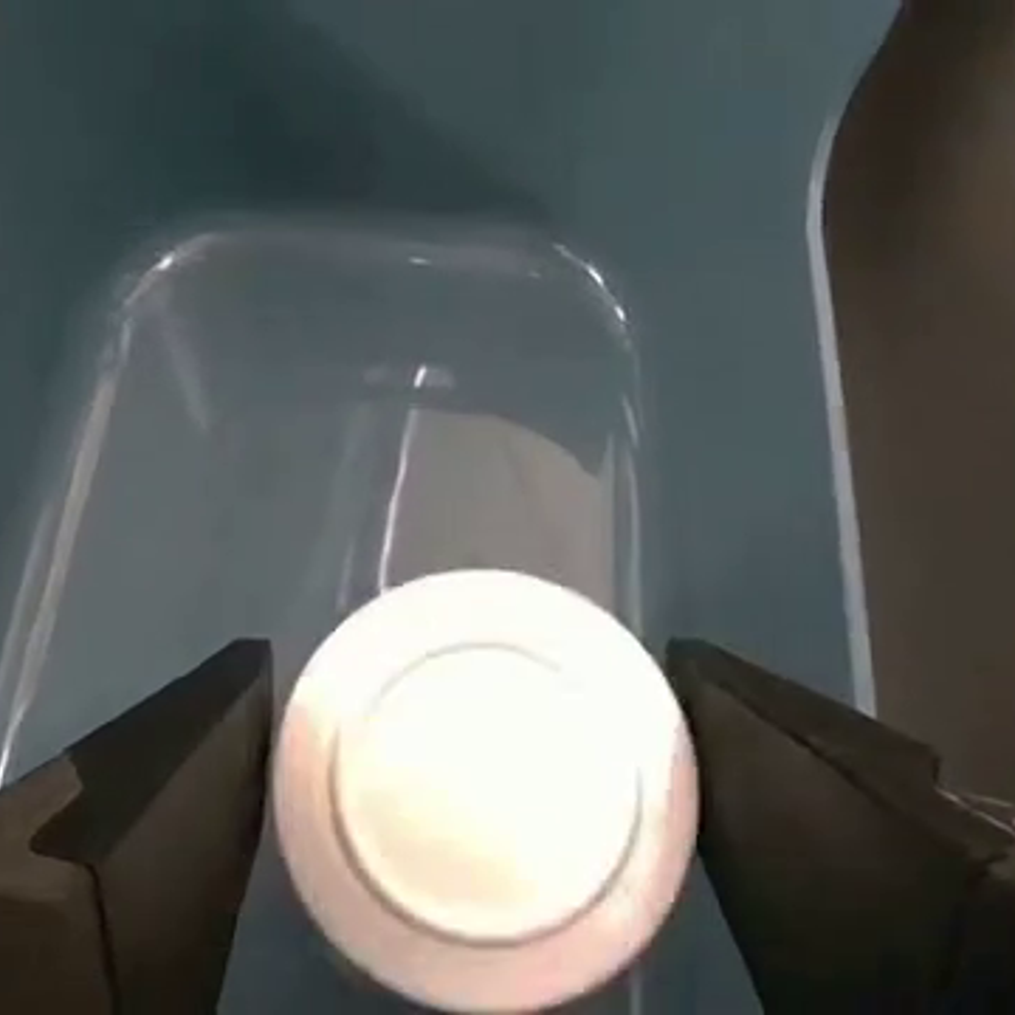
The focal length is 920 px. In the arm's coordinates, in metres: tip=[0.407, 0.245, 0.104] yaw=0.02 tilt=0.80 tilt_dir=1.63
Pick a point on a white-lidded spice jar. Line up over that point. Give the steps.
White-lidded spice jar: at (483, 790)
Where the gripper would land: (473, 675)
Error right in the image ≈ -0.001 m
Error up in the image ≈ -0.018 m
Image right, in the arm's axes = (cos(yaw), sin(yaw)) = (cos(0.02), sin(0.02)) = (1.000, 0.020)
Image up, in the arm's axes = (-sin(yaw), cos(yaw)) = (-0.020, 1.000)
Move = error right × image right + error up × image up = -0.001 × (1.000, 0.020) + (-0.018) × (-0.020, 1.000) = (-0.001, -0.018) m
Target = tip + move = (0.407, 0.245) + (-0.001, -0.018) = (0.406, 0.227) m
Distance to move = √((-0.001)² + (-0.018)²) = 0.018 m
Lined up before moving (within 0.02 m)? 0.018 < 0.02, so yes
